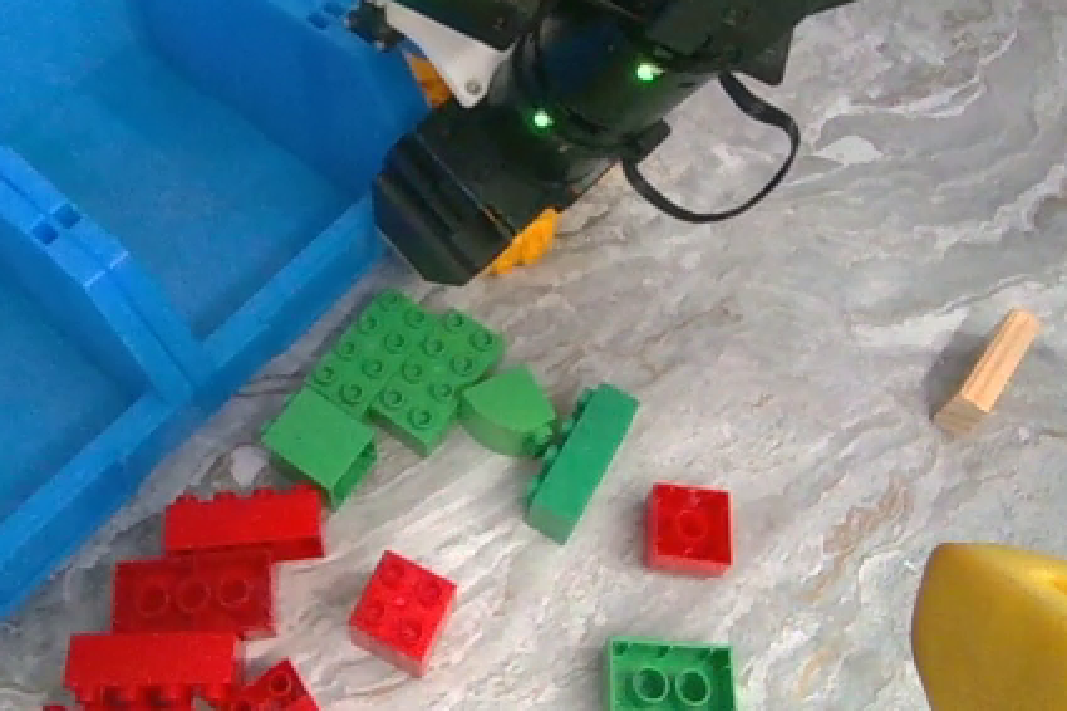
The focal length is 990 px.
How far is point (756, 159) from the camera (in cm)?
54.0
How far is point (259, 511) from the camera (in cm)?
40.2
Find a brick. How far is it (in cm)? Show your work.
Position in the image: (400, 606)
Edge pixels: (380, 656), (425, 566)
Size in the image = √((425 − 380)² + (656 − 566)²) = 101 px
Actual size ≈ 3.8 cm
Distance from the camera = focal length × actual size ÷ size in the image = 990 × 3.8 ÷ 101 = 37.2 cm
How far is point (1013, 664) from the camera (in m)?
0.078
